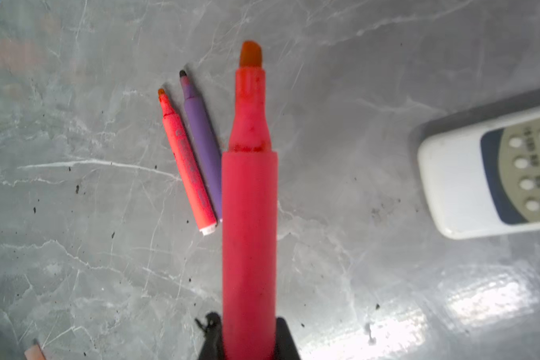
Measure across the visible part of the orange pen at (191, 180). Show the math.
Physical span ≈ 12.4 cm
Edge pixels: (160, 88), (210, 233)
Span in pixels = sqrt((210 - 160)^2 + (233 - 88)^2) = 153 px
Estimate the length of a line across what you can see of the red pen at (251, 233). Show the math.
Physical span ≈ 1.4 cm
Edge pixels: (223, 233), (276, 233)
Span in pixels = 276 - 223 = 53 px
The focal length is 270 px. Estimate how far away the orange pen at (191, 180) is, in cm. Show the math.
Depth = focal length * physical span / span in pixels = 270 * 12.4 / 153 = 21.9 cm
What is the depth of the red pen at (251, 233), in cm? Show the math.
Depth = focal length * physical span / span in pixels = 270 * 1.4 / 53 = 7.1 cm
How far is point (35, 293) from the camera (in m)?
0.38
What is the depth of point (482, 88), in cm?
14.5
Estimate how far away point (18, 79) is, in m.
0.35
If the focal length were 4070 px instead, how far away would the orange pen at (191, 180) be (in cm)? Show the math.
Depth = focal length * physical span / span in pixels = 4070 * 12.4 / 153 = 329.9 cm
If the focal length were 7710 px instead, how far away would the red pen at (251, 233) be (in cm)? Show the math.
Depth = focal length * physical span / span in pixels = 7710 * 1.4 / 53 = 203.7 cm
